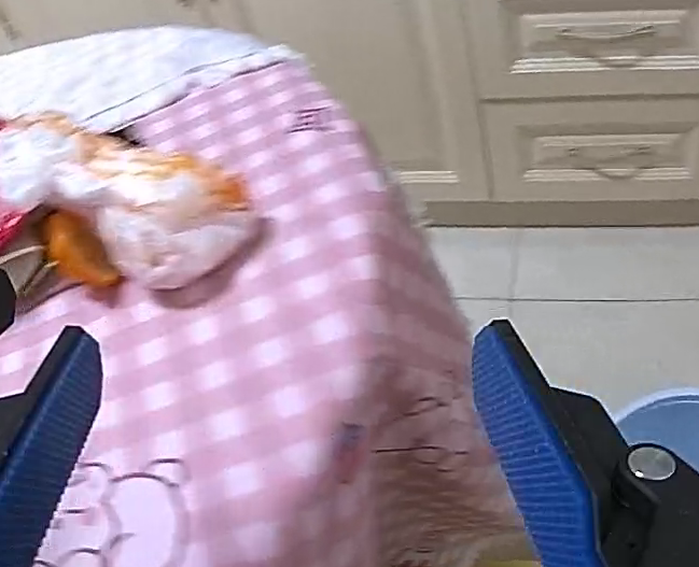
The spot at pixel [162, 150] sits 36.9 cm from the camera.
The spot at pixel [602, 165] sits 102.4 cm from the camera.
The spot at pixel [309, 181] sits 31.8 cm from the camera.
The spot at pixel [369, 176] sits 31.3 cm from the camera.
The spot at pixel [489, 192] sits 113.0 cm from the camera.
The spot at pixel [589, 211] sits 111.3 cm from the camera.
